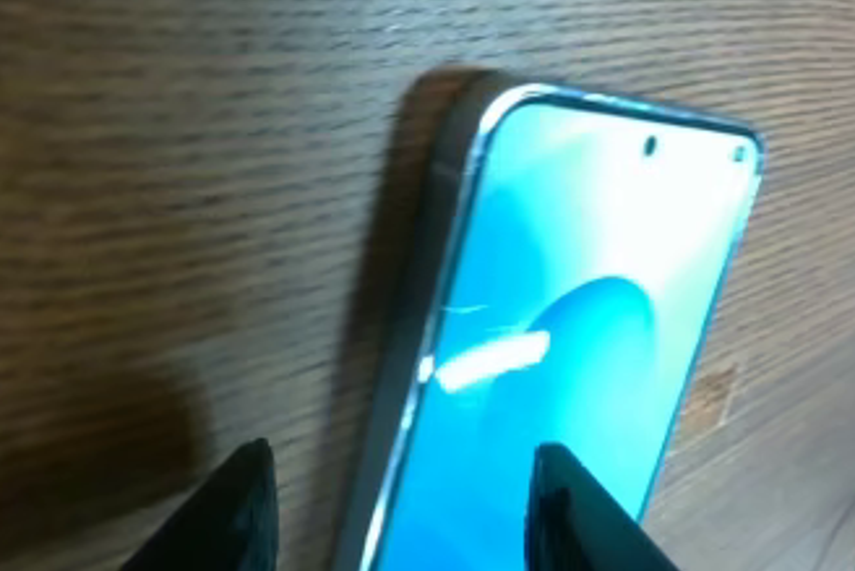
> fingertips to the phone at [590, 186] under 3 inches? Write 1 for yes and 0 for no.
1
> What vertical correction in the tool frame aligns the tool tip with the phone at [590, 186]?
up: 0.8 inches
